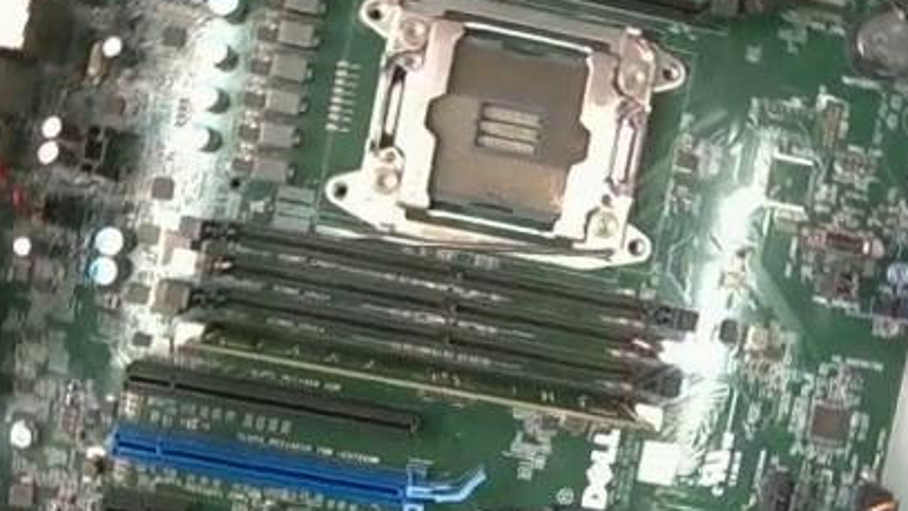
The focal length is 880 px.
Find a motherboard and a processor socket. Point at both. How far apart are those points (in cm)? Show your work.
Motherboard: pixel (424, 204), depth ≈ 26.9 cm
Processor socket: pixel (509, 119), depth ≈ 27.4 cm
Offset in the image plane ≈ 3.7 cm
Depth offset = 27.4 - 26.9 = 0.5 cm
Distance = sqrt(offset in the image plane^2 + depth offset^2) = sqrt(3.7^2 + 0.5^2) = 3.7 cm
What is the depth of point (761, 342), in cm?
28.3
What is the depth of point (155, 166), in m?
0.270
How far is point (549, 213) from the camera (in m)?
0.273
